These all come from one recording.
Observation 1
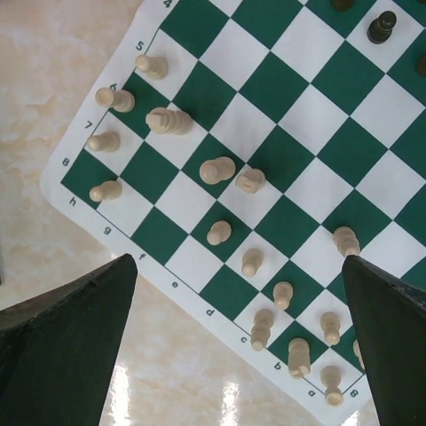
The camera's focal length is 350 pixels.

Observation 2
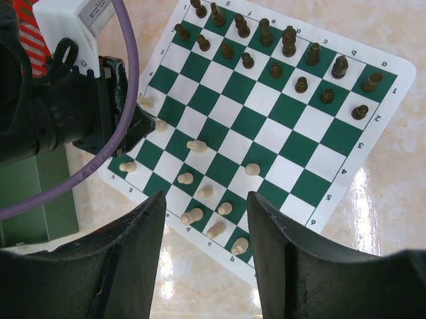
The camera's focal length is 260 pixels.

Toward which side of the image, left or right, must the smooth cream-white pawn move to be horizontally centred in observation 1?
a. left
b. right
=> b
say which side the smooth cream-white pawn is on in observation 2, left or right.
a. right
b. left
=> b
